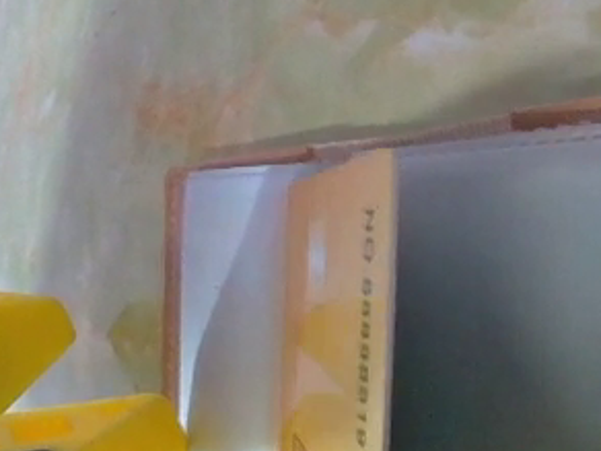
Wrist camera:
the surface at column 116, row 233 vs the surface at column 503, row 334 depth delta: 0.14 meters
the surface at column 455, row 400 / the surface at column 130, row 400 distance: 0.07 meters
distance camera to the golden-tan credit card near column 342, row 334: 0.09 meters
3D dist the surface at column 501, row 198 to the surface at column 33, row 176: 0.26 meters
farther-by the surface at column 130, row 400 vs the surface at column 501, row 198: 0.05 meters
